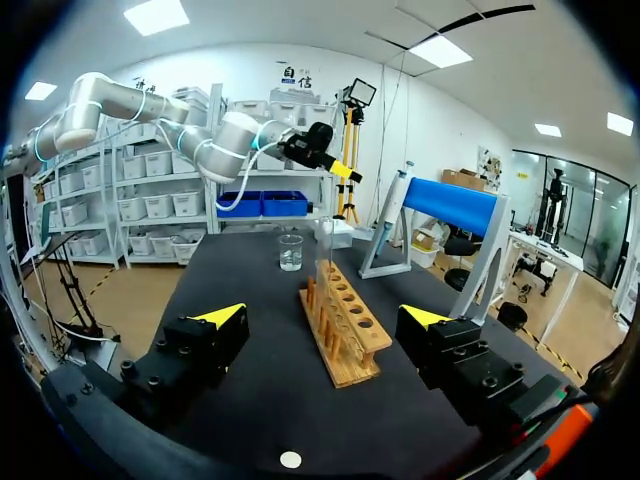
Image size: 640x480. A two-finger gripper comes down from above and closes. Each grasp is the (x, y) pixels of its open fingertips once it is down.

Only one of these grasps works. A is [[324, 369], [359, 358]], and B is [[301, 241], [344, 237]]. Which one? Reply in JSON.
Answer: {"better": "B", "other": "finger_hits_object"}

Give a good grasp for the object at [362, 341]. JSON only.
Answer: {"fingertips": [[308, 239], [338, 237]]}

